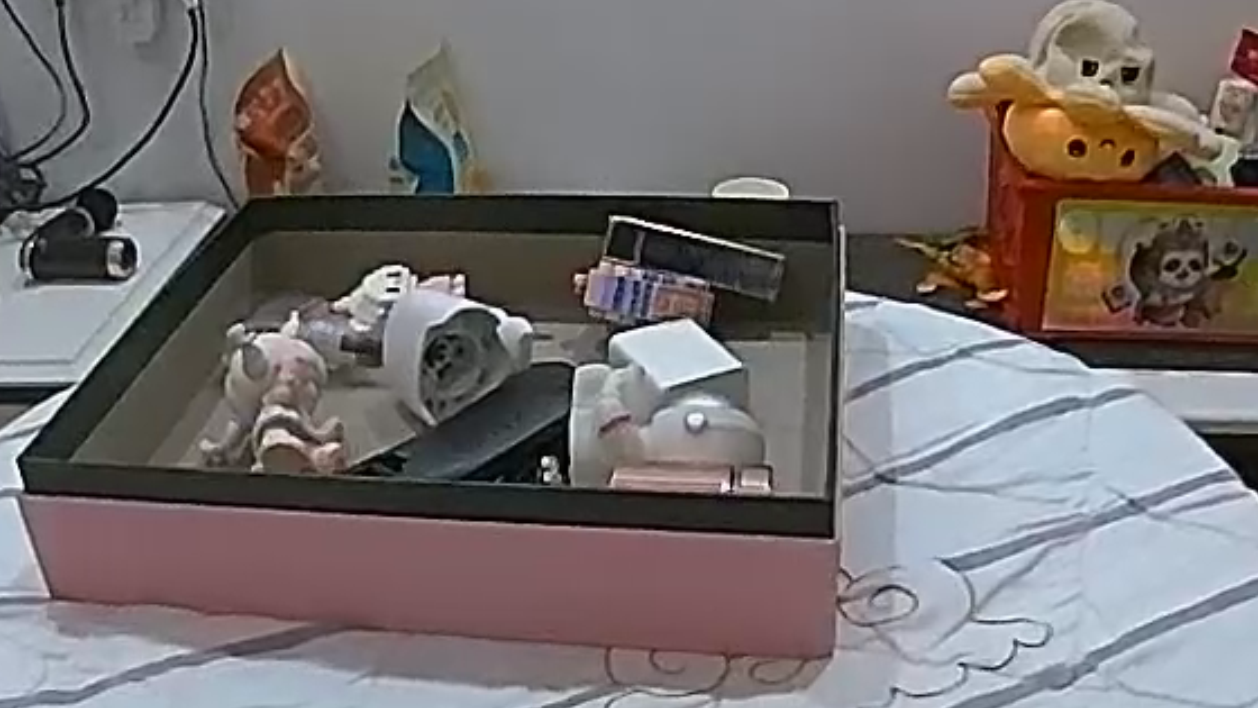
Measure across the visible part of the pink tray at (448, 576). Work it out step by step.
Physical size ≈ 30.3 cm
Edge pixels: (63, 404), (833, 430)
Apparent size = sqrt((833 - 63)^2 + (430 - 404)^2) = 770 px
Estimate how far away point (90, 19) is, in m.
1.459
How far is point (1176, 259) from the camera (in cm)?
115.8
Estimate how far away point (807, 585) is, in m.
0.423
